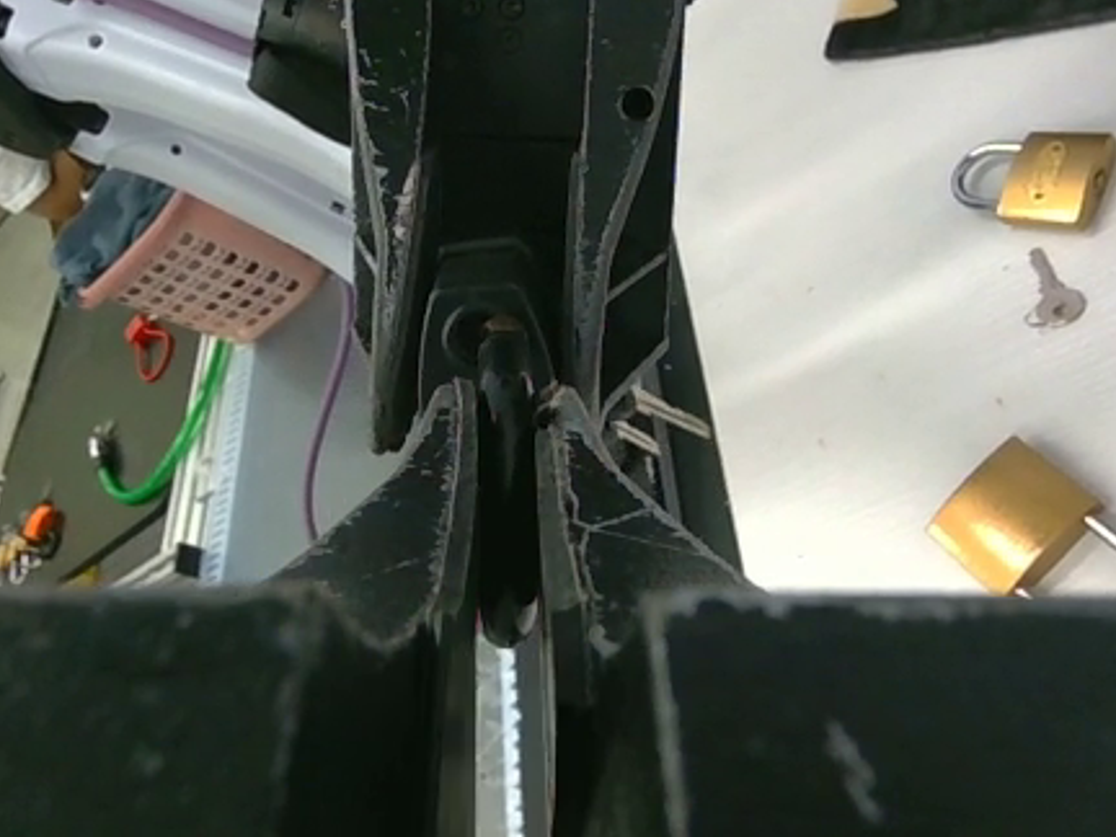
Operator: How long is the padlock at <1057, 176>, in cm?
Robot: 7.5 cm
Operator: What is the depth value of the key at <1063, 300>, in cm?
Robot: 45.4 cm
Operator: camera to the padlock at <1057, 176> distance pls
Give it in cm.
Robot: 46.6 cm
